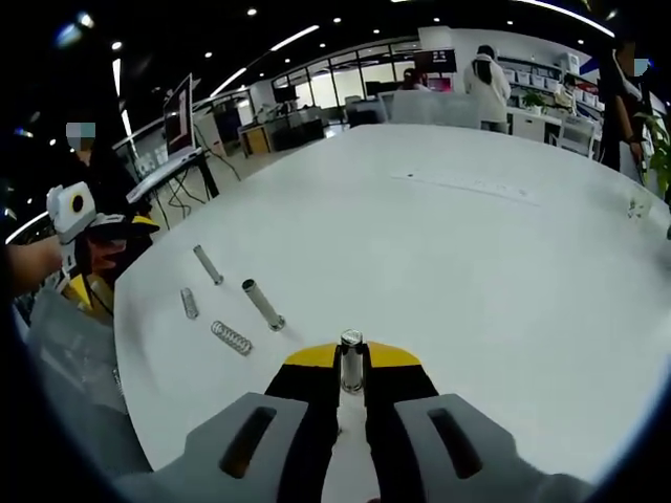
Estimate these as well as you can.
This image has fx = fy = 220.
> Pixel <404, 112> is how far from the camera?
953 millimetres
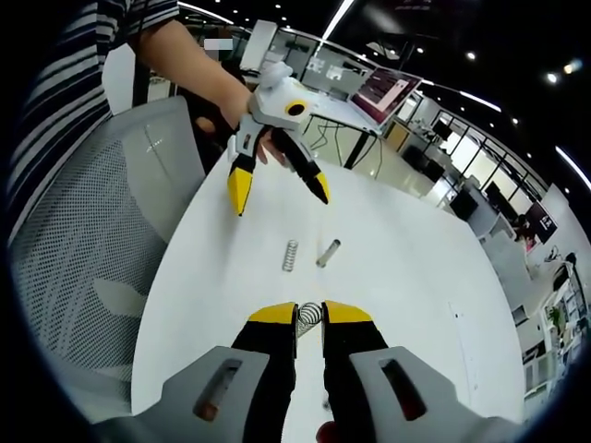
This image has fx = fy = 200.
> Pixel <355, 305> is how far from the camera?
272 millimetres
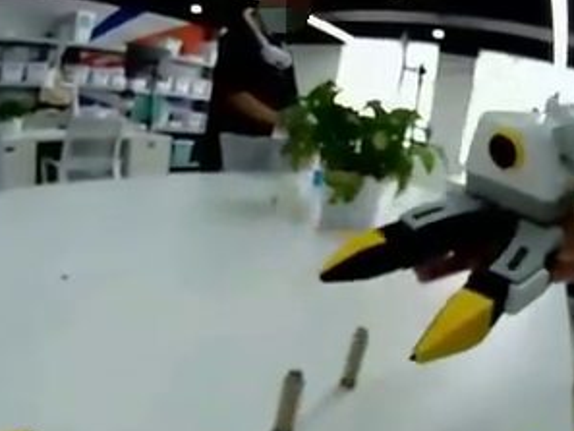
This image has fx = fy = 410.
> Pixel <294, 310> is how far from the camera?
484 millimetres
